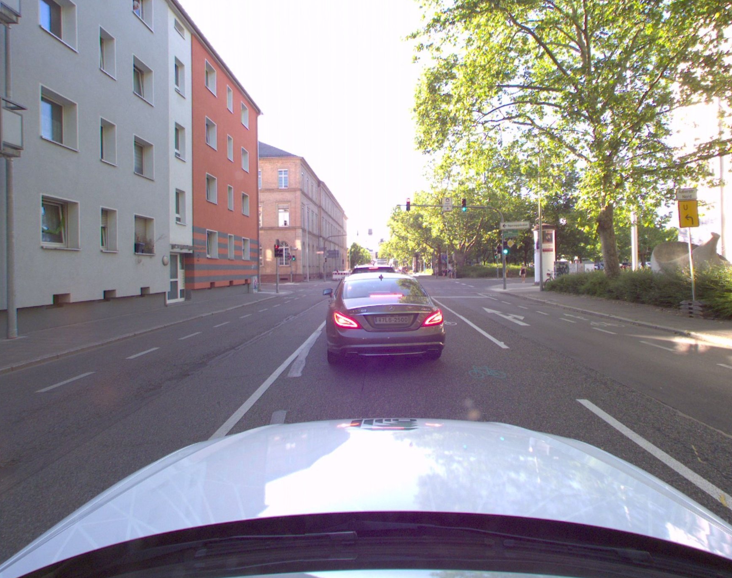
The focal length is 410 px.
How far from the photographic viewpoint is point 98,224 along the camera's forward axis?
486 inches

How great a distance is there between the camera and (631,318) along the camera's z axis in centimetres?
1115

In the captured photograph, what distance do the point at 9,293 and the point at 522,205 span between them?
44315 mm

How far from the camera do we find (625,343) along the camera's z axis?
791 centimetres

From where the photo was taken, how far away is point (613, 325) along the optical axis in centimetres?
1051

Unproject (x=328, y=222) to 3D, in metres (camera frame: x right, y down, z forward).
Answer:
(-5.97, -10.50, 63.97)

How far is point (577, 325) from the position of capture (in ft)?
34.4

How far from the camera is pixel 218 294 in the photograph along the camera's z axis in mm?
21693

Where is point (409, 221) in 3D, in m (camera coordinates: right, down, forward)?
(7.68, -12.03, 71.53)

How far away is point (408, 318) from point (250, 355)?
3251 mm

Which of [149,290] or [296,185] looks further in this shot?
[296,185]

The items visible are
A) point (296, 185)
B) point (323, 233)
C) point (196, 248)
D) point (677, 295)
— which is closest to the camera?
point (677, 295)

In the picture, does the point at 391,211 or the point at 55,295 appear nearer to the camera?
the point at 55,295

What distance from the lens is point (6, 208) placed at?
9.36 meters

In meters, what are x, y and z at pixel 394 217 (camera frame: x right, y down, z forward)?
(4.84, -12.24, 69.45)

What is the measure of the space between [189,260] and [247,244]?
25.2ft

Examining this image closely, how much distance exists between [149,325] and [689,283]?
1543 cm

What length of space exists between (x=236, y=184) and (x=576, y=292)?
19093 millimetres

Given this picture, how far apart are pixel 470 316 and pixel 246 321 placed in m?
6.81

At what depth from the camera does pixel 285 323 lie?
471 inches

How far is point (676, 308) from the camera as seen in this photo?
12.1 meters

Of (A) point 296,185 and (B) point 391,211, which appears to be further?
(B) point 391,211

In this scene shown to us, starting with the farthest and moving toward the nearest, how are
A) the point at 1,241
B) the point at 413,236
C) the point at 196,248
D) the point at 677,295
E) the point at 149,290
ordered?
the point at 413,236 > the point at 196,248 > the point at 149,290 > the point at 677,295 > the point at 1,241
